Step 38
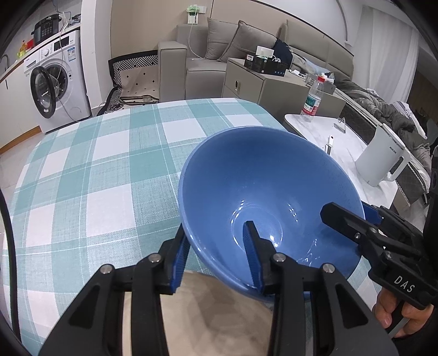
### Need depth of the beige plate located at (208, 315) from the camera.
124mm

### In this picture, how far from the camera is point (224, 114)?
388mm

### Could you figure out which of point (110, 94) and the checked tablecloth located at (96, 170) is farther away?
point (110, 94)

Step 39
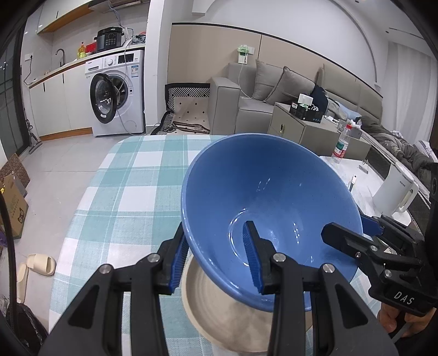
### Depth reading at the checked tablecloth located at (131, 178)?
362mm

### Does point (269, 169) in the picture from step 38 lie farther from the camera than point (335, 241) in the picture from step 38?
yes

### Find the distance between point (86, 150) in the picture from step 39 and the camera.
1234mm

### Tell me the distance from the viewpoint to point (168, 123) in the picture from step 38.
337mm

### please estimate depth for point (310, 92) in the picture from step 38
581mm

